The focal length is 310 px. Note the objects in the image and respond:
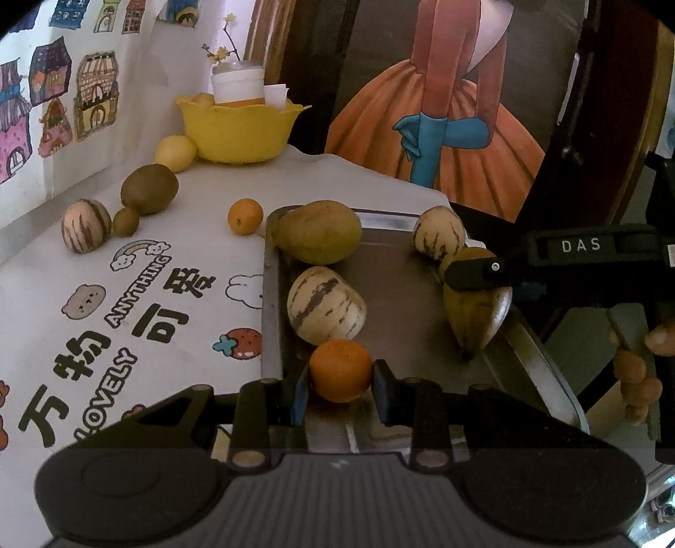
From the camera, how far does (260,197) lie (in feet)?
1.19

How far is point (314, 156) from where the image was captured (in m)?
0.55

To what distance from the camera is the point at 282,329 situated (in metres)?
0.19

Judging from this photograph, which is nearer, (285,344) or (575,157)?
(285,344)

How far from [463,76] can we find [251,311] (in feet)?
2.58

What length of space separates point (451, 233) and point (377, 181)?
26.6 cm

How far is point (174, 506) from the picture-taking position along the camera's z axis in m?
0.04

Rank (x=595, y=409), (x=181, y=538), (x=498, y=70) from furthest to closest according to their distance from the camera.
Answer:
1. (x=498, y=70)
2. (x=595, y=409)
3. (x=181, y=538)

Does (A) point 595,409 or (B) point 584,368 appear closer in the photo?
(A) point 595,409

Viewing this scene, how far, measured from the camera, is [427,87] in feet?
2.11

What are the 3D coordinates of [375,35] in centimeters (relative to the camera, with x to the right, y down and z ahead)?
(8.7, -63.0, 57.0)

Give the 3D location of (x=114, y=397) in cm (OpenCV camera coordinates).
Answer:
(-12.2, 5.7, 13.0)

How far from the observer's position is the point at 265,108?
0.36 meters

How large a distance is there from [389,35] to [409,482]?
84.9 centimetres

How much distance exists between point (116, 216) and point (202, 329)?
15.9 centimetres

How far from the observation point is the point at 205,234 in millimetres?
275

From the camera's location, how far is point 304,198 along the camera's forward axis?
1.254 feet

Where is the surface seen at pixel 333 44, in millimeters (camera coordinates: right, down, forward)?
(-17, -612, 593)

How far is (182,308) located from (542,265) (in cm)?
22.0

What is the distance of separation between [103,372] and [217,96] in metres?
0.42

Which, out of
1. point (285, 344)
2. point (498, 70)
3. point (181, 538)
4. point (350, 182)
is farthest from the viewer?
point (498, 70)

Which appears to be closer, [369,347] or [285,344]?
[285,344]

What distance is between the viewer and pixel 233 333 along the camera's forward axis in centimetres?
19.0
